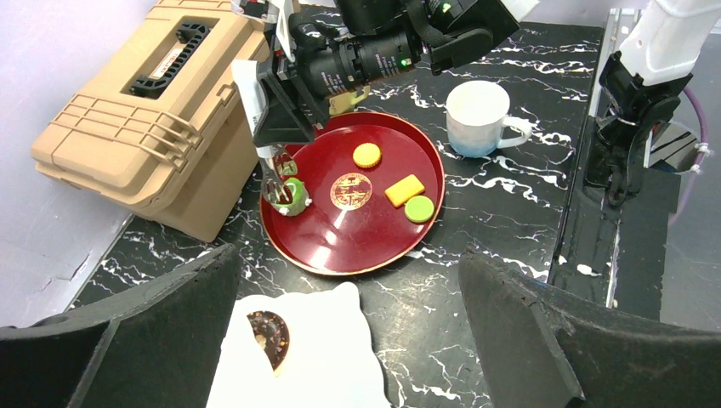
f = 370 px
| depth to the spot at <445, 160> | 61 cm. |
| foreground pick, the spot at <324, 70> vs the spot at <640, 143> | The spot at <324, 70>. |
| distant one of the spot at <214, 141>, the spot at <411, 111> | The spot at <411, 111>. |
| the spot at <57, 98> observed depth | 57 cm. |
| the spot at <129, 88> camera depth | 53 cm. |
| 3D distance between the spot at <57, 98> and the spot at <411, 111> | 58 cm. |
